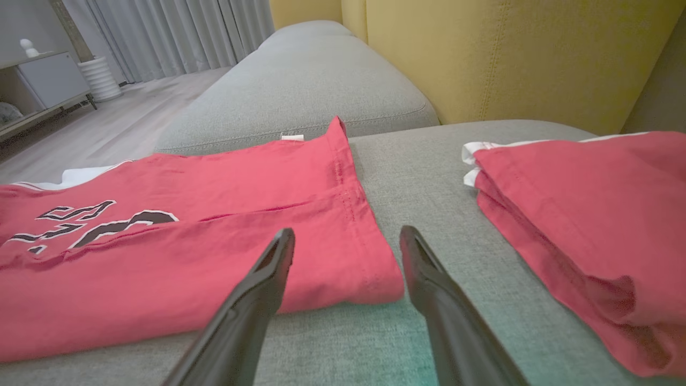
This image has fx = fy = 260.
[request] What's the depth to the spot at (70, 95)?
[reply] roughly 2007 mm
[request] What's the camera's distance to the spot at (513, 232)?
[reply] roughly 152 mm
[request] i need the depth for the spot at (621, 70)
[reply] roughly 367 mm
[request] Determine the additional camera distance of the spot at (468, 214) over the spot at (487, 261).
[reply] roughly 31 mm
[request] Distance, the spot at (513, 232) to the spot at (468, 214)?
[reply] roughly 30 mm
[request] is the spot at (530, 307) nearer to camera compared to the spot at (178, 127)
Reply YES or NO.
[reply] YES
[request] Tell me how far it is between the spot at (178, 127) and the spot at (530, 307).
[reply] roughly 577 mm
